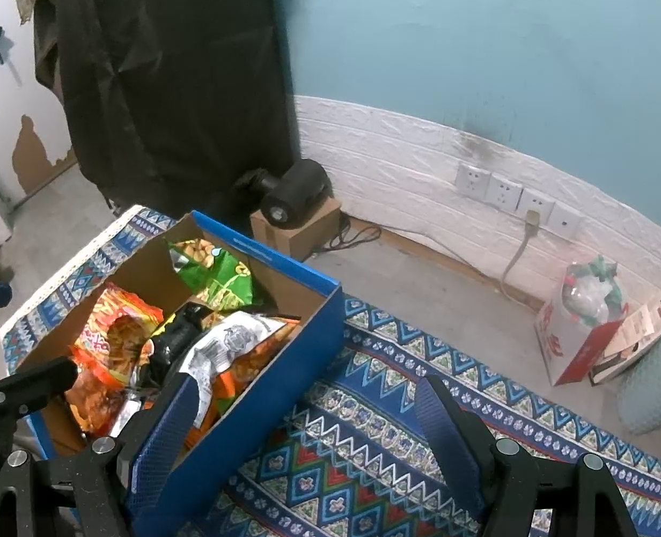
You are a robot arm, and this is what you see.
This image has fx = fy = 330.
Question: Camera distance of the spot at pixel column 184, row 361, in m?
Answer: 0.246 m.

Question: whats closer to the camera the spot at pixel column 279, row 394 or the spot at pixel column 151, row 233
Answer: The spot at pixel column 279, row 394.

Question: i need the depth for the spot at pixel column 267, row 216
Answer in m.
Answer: 0.930 m.

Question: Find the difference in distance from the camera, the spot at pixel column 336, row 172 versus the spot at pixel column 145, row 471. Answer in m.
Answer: 0.943 m.

